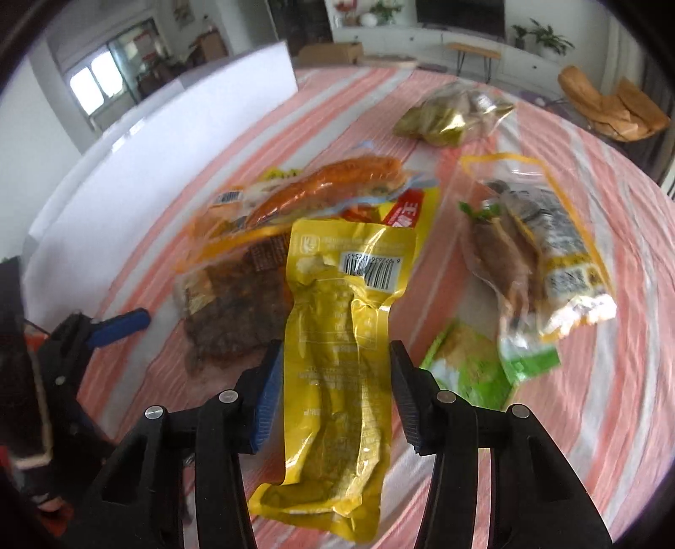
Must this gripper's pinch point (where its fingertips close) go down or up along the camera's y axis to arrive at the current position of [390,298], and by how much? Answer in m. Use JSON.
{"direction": "up", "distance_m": 0.028}

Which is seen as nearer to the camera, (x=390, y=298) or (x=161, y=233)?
(x=390, y=298)

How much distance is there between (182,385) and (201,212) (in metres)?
0.149

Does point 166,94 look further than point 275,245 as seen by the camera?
Yes

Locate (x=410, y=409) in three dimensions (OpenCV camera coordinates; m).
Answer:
(0.025, 0.042, 0.075)

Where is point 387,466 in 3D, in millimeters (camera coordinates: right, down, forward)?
(22, 77, 86)

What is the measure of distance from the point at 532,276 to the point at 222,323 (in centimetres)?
17.5

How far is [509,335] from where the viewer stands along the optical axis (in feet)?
0.346

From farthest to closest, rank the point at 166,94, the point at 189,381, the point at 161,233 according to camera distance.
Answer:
the point at 166,94 > the point at 161,233 > the point at 189,381

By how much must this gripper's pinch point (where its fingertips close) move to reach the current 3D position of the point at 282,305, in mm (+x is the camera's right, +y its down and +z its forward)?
(-29, -22, 9)

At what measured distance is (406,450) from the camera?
0.325 ft

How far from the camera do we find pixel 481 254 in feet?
0.446

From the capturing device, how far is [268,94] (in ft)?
0.956

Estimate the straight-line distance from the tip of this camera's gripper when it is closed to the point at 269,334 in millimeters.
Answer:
36

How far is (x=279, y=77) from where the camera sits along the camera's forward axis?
0.953 ft

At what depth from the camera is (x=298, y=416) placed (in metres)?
0.097

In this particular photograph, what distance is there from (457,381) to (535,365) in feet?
0.150

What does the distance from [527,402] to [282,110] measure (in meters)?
0.401

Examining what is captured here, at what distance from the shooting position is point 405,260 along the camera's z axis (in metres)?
0.114

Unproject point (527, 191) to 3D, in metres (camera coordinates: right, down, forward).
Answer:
(0.137, -0.062, 0.139)

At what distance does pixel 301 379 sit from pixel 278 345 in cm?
1.8

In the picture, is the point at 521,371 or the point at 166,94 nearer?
the point at 521,371

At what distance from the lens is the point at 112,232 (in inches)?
7.06

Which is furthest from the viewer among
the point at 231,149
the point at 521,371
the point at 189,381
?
the point at 231,149

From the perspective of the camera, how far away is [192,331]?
133mm

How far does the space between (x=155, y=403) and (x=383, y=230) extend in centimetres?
17.6

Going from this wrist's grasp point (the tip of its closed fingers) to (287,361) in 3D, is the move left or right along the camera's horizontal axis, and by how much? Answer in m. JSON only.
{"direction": "left", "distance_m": 0.021}
